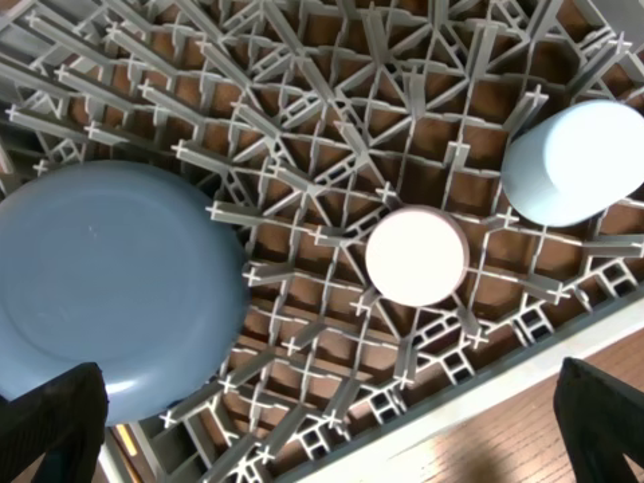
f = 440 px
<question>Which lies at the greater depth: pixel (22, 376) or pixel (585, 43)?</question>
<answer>Pixel (585, 43)</answer>
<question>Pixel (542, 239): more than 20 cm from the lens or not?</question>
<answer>Yep</answer>
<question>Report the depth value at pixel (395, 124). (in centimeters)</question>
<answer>Roughly 35.1 cm</answer>
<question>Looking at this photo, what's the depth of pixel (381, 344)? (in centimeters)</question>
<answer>Roughly 34.9 cm</answer>
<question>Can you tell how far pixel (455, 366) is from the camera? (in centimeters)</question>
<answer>Roughly 33.8 cm</answer>
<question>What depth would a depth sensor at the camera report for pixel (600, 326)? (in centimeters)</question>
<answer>Roughly 30.3 cm</answer>
